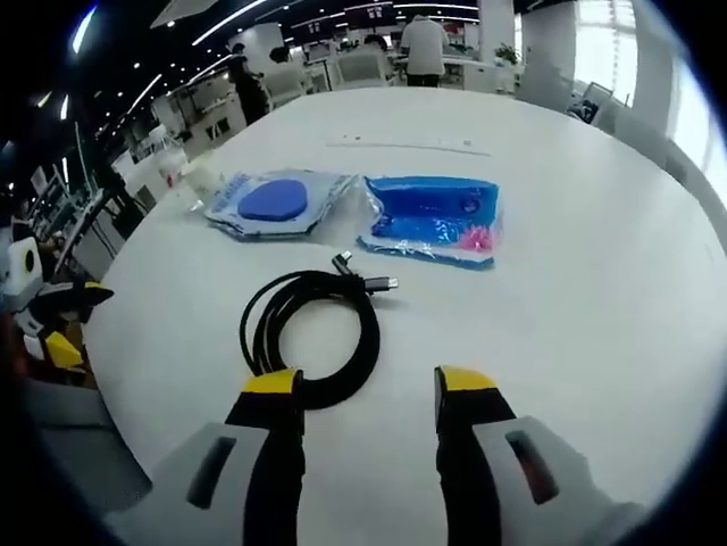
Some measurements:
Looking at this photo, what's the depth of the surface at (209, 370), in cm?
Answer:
about 16.6 centimeters
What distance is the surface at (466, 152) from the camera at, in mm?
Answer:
about 328 millimeters
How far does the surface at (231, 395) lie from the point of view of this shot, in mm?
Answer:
about 152 millimeters
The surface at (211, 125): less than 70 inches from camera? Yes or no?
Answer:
no
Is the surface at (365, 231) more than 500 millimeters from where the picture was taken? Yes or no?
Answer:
no
